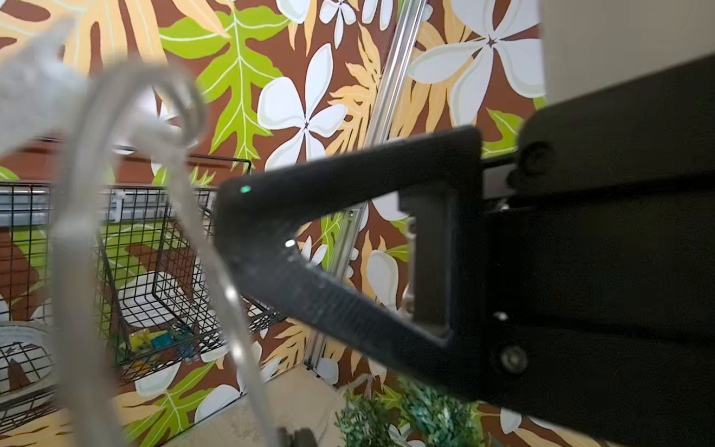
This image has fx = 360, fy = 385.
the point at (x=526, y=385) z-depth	0.09 meters
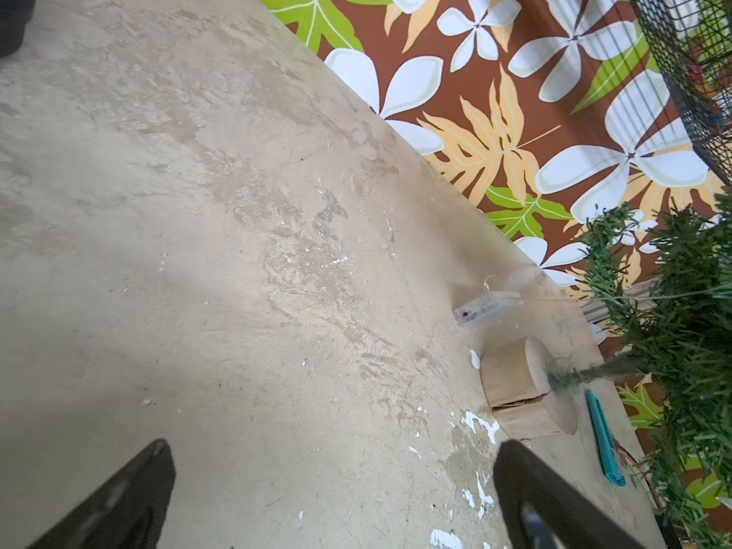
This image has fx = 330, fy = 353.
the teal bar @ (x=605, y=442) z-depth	0.51 meters
